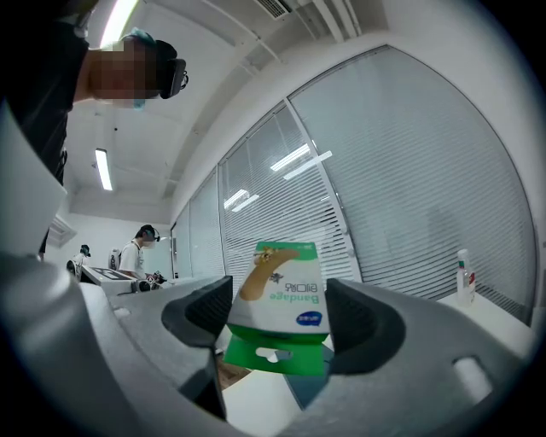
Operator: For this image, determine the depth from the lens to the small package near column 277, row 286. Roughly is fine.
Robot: 0.1 m
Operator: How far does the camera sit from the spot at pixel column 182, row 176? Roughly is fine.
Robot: 2.7 m
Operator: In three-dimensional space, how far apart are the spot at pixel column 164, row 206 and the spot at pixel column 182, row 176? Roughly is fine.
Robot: 1.3 m
